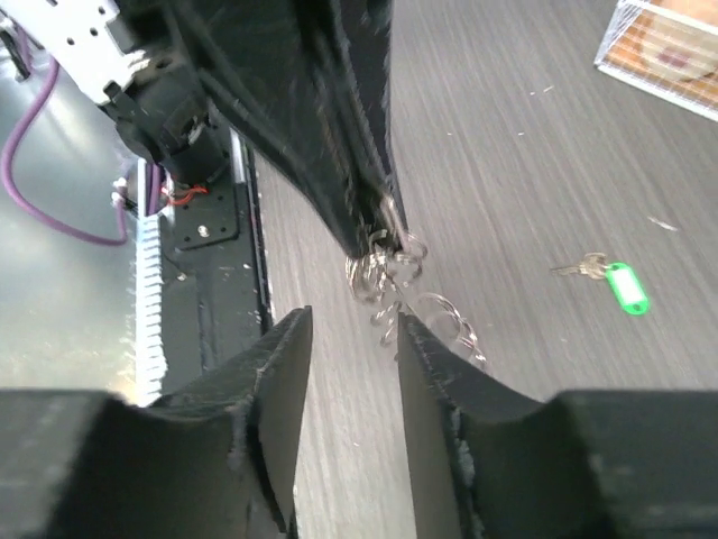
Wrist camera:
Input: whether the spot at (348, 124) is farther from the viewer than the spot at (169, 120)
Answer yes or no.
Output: No.
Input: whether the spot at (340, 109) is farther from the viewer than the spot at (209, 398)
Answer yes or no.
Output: Yes.
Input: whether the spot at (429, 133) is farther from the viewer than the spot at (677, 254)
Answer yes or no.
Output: Yes.
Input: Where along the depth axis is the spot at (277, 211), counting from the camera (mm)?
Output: 465
